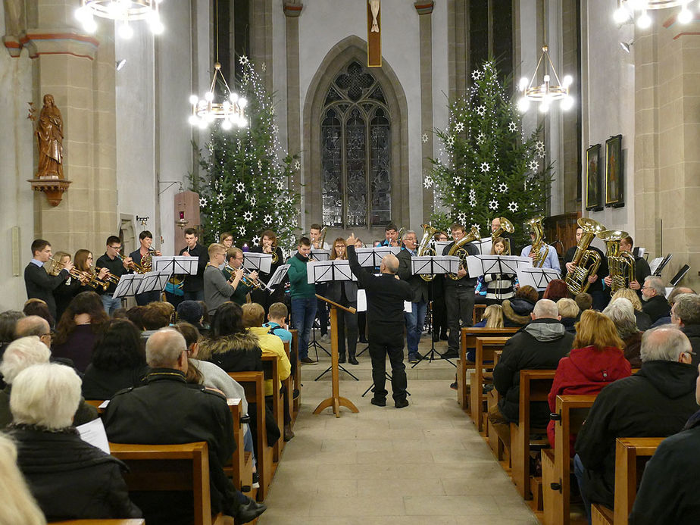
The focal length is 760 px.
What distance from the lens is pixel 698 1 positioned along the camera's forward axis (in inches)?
360

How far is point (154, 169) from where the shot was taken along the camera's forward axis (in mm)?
13500

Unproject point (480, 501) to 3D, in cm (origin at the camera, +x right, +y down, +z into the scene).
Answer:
(88, 161, 515)

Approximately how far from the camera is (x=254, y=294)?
34.3 ft

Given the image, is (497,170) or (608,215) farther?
(497,170)

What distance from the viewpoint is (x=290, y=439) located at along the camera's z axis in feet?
22.1

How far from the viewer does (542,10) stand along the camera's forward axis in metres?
17.3

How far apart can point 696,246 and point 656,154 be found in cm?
145

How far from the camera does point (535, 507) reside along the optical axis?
4945mm

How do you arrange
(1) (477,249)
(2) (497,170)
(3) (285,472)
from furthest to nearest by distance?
(2) (497,170), (1) (477,249), (3) (285,472)

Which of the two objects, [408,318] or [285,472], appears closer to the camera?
[285,472]

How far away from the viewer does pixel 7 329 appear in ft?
15.9

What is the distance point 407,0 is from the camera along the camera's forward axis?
18328 mm

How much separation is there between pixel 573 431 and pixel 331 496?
1.80 metres

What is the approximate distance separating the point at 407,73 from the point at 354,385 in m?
11.4

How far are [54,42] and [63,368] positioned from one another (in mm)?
8578

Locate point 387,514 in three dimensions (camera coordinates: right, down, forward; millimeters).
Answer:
(240, 1613, 4875)

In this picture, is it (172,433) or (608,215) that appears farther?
(608,215)

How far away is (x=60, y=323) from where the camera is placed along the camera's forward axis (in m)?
5.23

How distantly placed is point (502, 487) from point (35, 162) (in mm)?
7606

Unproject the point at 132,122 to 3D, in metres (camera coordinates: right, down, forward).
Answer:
(-3.51, -2.26, 12.27)

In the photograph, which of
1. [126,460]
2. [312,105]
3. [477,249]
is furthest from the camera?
[312,105]

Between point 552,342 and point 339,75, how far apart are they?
48.4 feet
